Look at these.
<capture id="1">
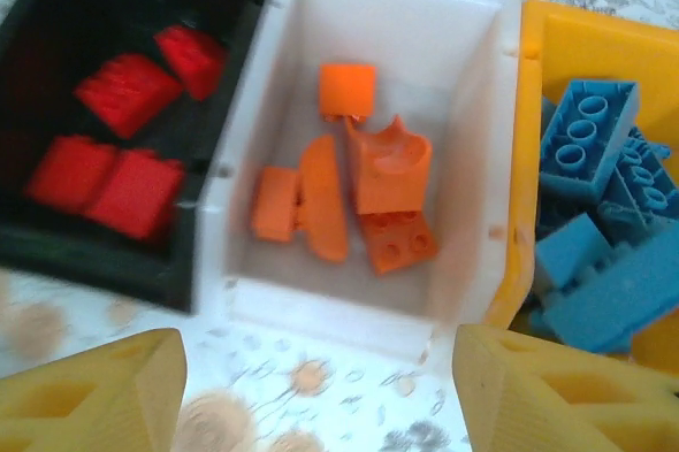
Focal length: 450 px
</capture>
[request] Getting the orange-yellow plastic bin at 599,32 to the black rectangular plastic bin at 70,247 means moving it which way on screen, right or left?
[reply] Left
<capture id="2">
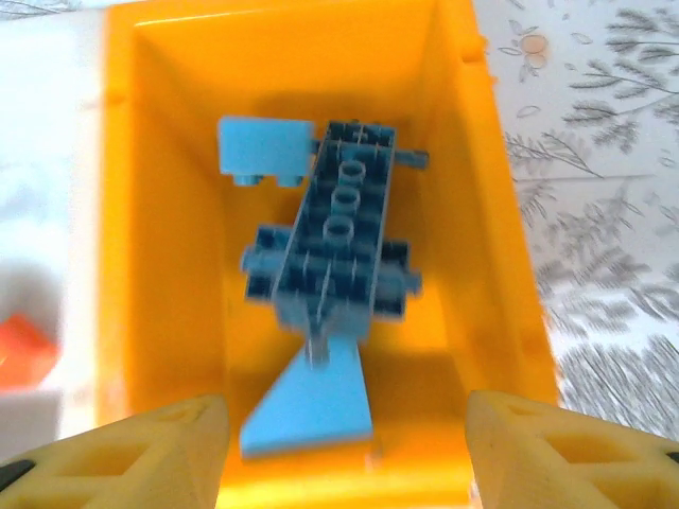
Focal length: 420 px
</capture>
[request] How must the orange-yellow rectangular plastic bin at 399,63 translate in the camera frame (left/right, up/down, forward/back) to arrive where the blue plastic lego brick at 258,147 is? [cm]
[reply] 5.1 cm left; 3.6 cm down; 1.6 cm back
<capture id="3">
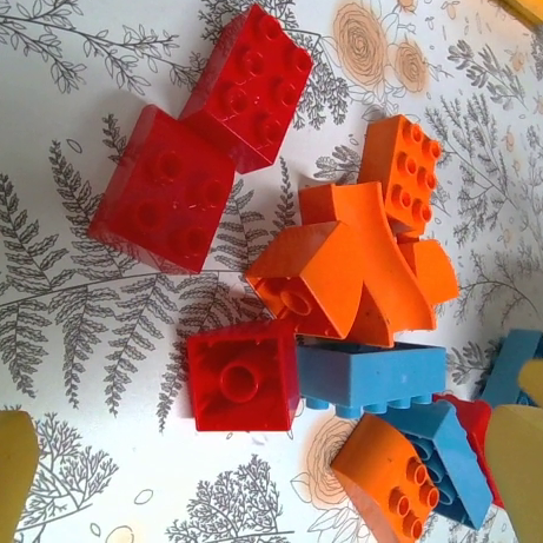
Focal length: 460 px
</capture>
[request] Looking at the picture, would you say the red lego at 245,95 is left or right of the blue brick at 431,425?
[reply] Left
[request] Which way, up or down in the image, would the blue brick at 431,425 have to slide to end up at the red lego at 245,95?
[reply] Up
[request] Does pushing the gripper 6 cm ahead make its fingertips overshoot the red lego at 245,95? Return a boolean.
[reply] False
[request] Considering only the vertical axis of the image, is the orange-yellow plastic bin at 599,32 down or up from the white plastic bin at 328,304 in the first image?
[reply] Up
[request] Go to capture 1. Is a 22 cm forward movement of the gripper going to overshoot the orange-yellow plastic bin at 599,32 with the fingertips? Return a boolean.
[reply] True
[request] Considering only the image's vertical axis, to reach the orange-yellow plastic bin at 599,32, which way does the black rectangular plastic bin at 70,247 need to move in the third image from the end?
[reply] Up
